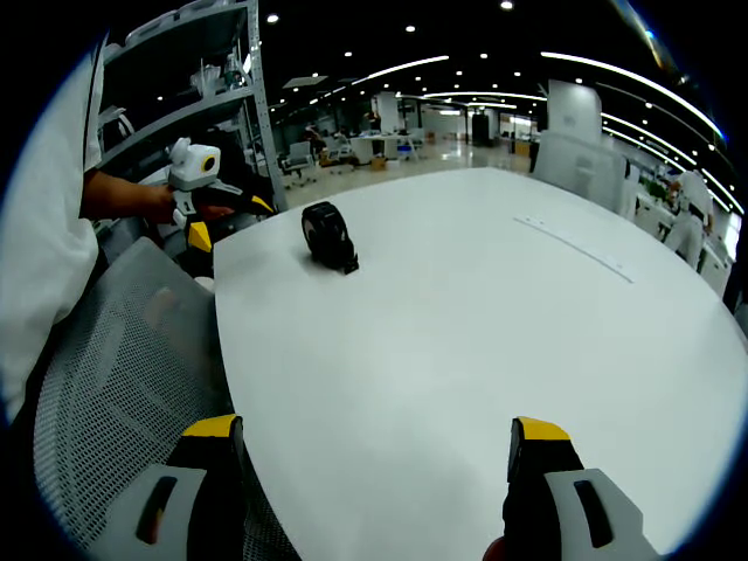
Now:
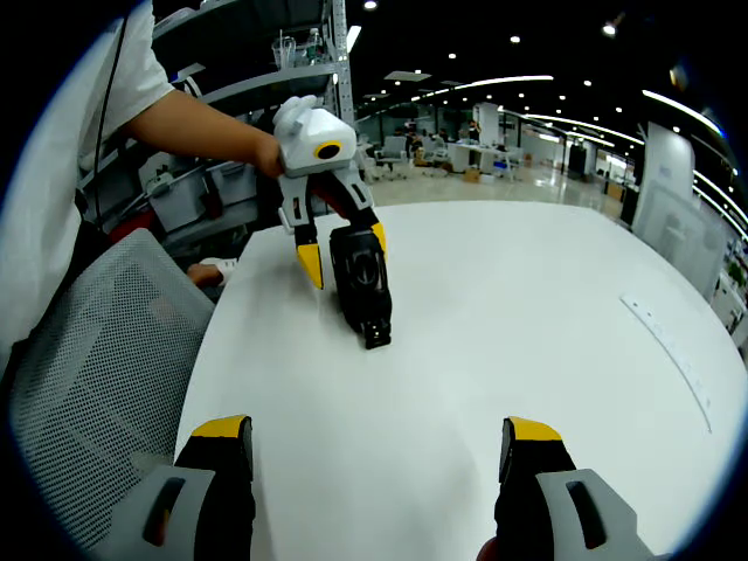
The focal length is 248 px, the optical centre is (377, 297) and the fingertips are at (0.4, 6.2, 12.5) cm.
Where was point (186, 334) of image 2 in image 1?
[197, 324]
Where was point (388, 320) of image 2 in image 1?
[351, 261]
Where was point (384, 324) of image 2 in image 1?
[350, 263]
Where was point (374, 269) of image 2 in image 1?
[338, 222]
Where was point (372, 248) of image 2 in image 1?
[334, 211]
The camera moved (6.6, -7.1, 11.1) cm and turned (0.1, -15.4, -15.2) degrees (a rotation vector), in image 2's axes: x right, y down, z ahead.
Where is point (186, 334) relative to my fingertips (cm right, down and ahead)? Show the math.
Match in image 1: (197, 324)
Lens distortion: too large to triangulate
Estimated depth ≈ 23.8 cm
Right of the camera ≈ -23.6 cm
Down from the camera ≈ 4.7 cm
From the fingertips = (right, down, depth) - fingertips = (-23.6, 4.7, 23.8) - (0.4, 6.2, 12.5) = (-24.0, -1.5, 11.3) cm
Between the fingers? no
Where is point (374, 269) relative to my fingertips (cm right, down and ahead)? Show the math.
Match in image 1: (338, 222)
Lens distortion: small
Without the rotation = (338, 222) rotated by (-0.1, 15.4, 15.2) degrees = (425, 223)
Parallax in x = 425 - 374 = 51 px
Pixels from centre = 425 - 377 = 48 px
Depth = (focal length × move right - pixels from centre × move ahead) / parallax = (248 × 6.6 - 48 × 11.1) / 51 = (1636.8 - 532.8) / 51 = 1104 / 51 = 21.6 cm
Right of the camera = (x - centre x) × depth / focal length = (374 - 377) × 21.6 / 248 = -0.3 cm
Down from the camera = (y - centre y) × depth / focal length = (269 - 297) × 21.6 / 248 = -2.4 cm
From the fingertips = (right, down, depth) - fingertips = (-0.3, -2.4, 21.6) - (0.4, 6.2, 12.5) = (-0.7, -8.6, 9.1) cm
Between the fingers? no
